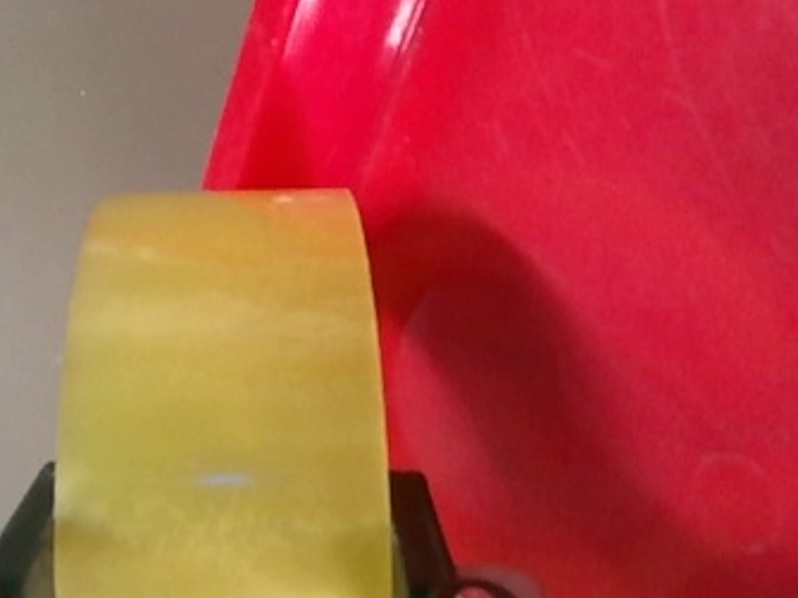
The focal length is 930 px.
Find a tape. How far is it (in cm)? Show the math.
Pixel: (225, 506)
Endpoints: (58, 471), (384, 471)
Size in the image = 384 - 58 = 326 px
True size ~ 4.6 cm
Depth = focal length * true size / size in the image = 930 * 4.6 / 326 = 13.1 cm
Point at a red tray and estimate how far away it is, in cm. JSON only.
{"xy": [658, 10], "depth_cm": 16.0}
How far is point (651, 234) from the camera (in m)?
0.164
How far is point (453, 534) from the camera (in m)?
0.208
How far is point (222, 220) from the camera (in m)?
0.158
